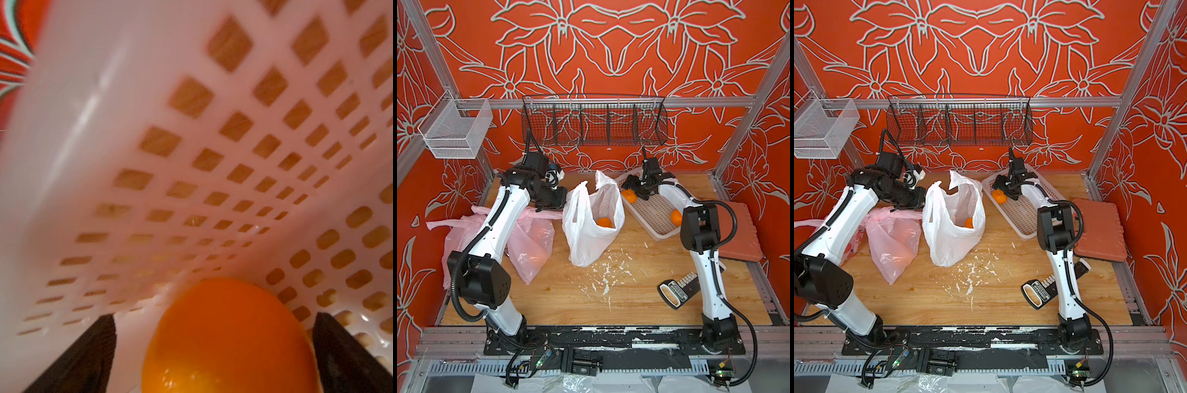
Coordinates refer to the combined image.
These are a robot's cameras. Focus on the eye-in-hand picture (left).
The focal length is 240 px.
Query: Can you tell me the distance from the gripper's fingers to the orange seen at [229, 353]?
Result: 1.3 centimetres
